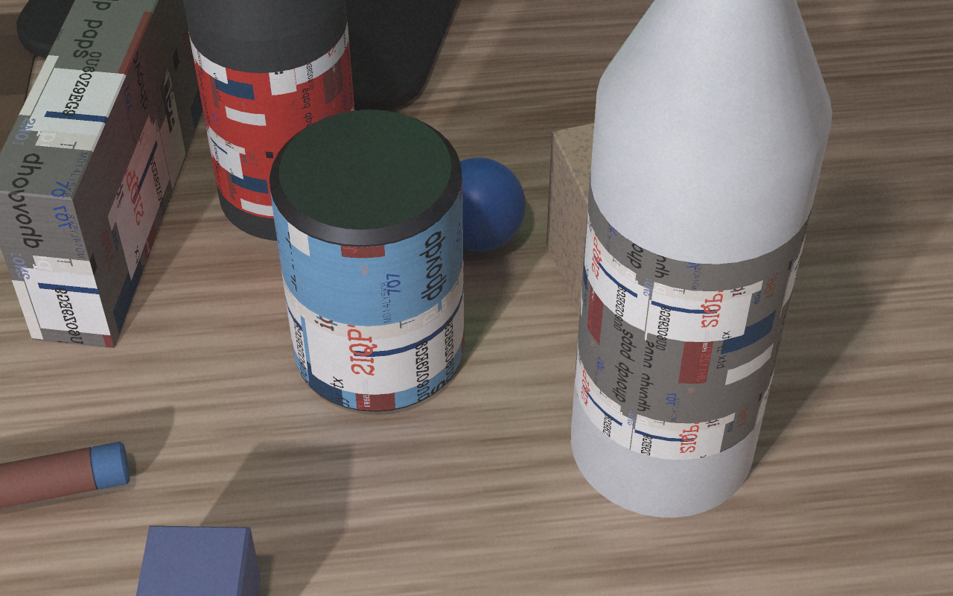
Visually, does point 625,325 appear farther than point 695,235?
Yes

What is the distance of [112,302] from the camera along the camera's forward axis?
658 mm

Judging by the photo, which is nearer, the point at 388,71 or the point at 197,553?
the point at 197,553

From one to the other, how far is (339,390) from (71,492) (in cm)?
11.4

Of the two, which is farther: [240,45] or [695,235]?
[240,45]

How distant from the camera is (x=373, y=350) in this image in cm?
60.9

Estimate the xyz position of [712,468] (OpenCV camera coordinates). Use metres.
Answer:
(0.091, 0.066, 0.589)

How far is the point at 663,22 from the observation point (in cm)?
46.1

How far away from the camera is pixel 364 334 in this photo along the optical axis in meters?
0.602

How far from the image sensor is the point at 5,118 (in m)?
0.763

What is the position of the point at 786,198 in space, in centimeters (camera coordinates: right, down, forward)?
(9.8, -3.1, 48.4)

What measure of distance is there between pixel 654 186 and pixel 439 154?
5.19 inches

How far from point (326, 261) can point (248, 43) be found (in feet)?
0.356

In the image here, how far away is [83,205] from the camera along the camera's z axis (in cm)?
61.1

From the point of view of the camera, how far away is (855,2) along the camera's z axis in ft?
2.710

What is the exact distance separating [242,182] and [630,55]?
26.1 centimetres

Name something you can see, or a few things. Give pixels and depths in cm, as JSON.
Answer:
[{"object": "can", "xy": [371, 257], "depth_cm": 56.8}]

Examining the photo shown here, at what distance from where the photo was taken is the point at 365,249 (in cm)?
56.5
